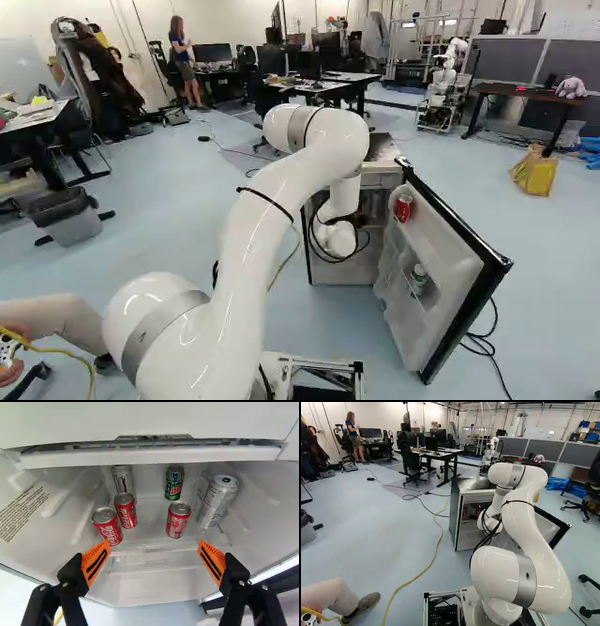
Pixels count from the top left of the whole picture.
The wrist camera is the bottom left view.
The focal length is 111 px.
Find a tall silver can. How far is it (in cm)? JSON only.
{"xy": [217, 502], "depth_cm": 27.9}
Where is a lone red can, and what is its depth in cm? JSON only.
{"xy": [178, 520], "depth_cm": 27.5}
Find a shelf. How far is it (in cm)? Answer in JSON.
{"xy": [149, 535], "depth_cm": 56.4}
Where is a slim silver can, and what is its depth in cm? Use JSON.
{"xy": [123, 479], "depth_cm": 34.4}
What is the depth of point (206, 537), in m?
0.388
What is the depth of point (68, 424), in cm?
10.1
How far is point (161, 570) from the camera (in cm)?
44.3
